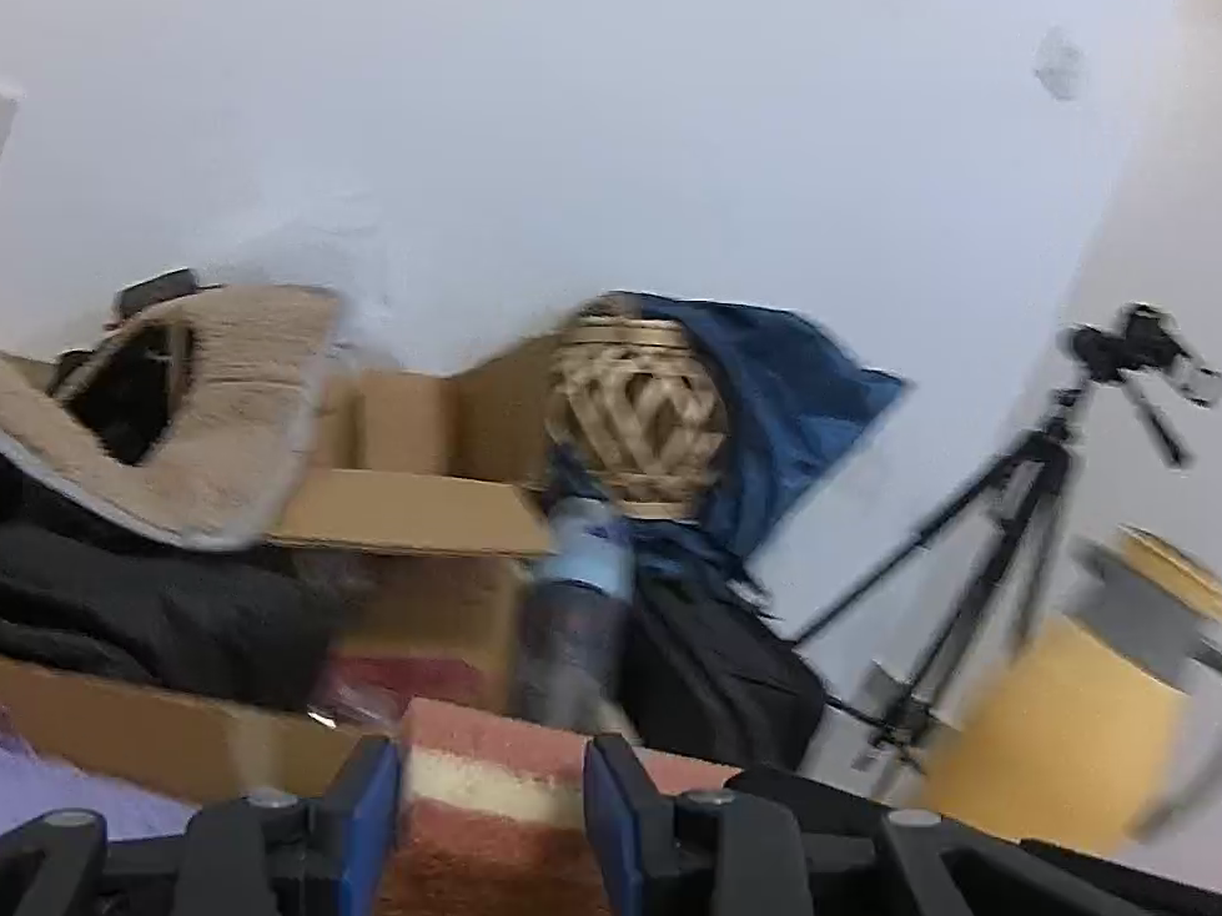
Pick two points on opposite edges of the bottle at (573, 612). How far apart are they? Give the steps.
Real size ≈ 7.4 cm
Opposite edges: (520, 603), (625, 622)
Apparent size = √((625 − 520)² + (622 − 603)²) = 107 px
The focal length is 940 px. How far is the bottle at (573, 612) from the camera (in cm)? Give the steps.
Distance = focal length × real size / apparent size = 940 × 7.4 / 107 = 65.0 cm
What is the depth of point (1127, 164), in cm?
114.6
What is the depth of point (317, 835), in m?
0.10
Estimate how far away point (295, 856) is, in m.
0.10
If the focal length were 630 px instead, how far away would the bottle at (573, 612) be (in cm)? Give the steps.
Distance = focal length × real size / apparent size = 630 × 7.4 / 107 = 43.6 cm
